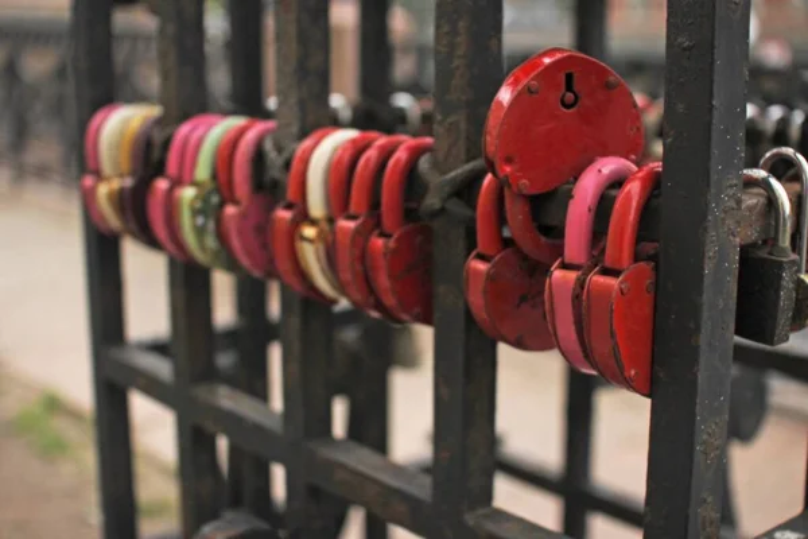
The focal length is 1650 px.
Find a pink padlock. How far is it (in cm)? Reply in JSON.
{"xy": [579, 260], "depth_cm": 95.0}
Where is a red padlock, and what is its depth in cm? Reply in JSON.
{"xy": [624, 294], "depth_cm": 90.9}
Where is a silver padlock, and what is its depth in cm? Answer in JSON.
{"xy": [800, 229], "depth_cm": 97.2}
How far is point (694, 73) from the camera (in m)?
0.89
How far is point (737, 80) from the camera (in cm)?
89.9
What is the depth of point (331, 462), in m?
1.19
